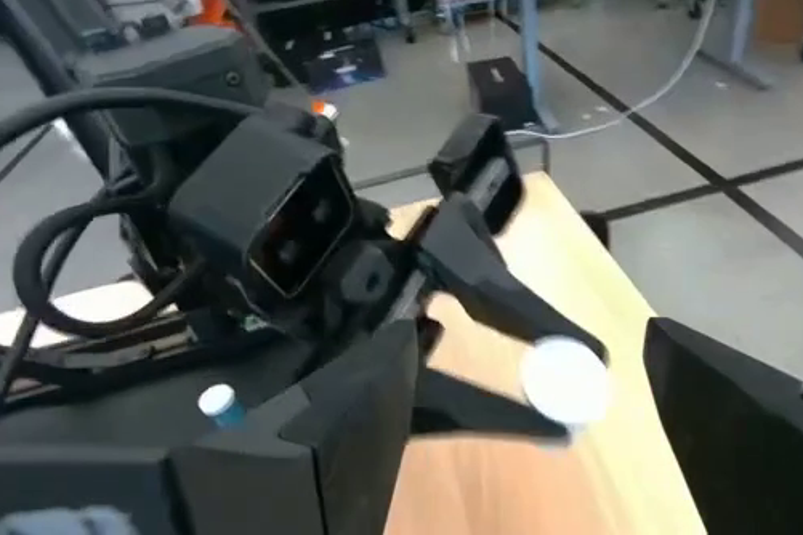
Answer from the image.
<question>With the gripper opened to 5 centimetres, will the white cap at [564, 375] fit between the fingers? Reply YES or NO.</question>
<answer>YES</answer>
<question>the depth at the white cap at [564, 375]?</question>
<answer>Its depth is about 6.6 inches.</answer>
